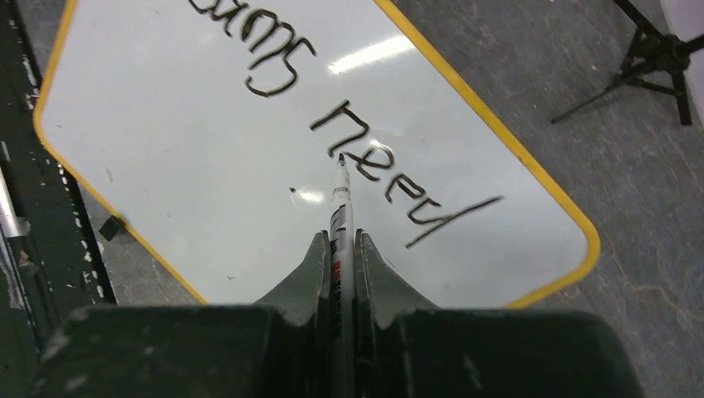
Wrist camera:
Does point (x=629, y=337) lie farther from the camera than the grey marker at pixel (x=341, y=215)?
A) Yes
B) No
A) Yes
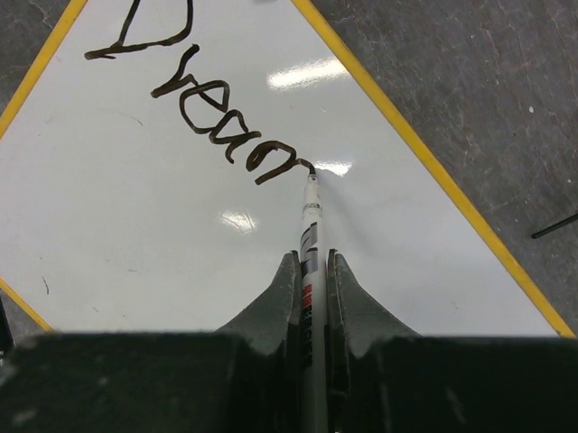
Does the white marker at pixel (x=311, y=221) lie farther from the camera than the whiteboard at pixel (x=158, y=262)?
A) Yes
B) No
B) No
